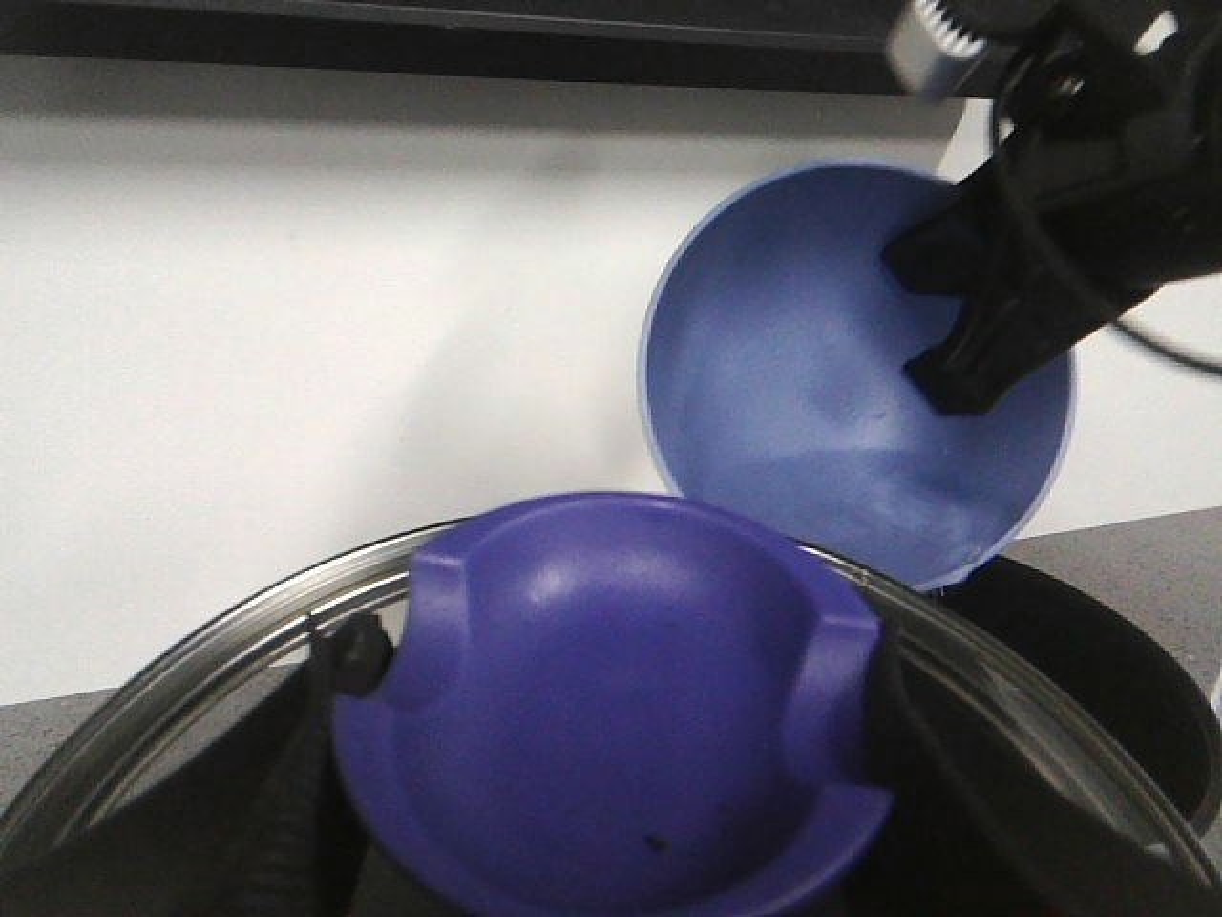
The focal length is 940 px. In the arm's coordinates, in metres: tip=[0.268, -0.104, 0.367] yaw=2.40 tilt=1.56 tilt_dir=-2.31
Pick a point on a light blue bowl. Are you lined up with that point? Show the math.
Light blue bowl: pixel (787, 419)
Going straight down, the gripper lands at: (609, 688)
Error right in the picture ≈ 0.068 m
Error up in the picture ≈ 0.220 m
Picture right, in the arm's axes = (cos(yaw), sin(yaw)) = (cos(2.40), sin(2.40)) = (-0.737, 0.675)
Picture up, in the arm's axes = (-sin(yaw), cos(yaw)) = (-0.675, -0.737)
Move = error right × picture right + error up × picture up = 0.068 × (-0.737, 0.675) + 0.220 × (-0.675, -0.737) = (-0.199, -0.116) m
New position = tip + move = (0.268, -0.104) + (-0.199, -0.116) = (0.069, -0.220) m
Distance to move = √((-0.199)² + (-0.116)²) = 0.230 m
Lined up (within 0.02 m)? 0.230 ≥ 0.02, so no
